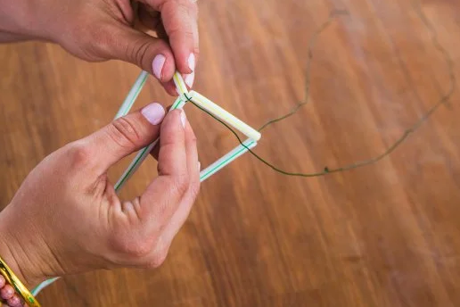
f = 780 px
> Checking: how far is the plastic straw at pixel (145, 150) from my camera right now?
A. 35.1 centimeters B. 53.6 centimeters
B. 53.6 centimeters
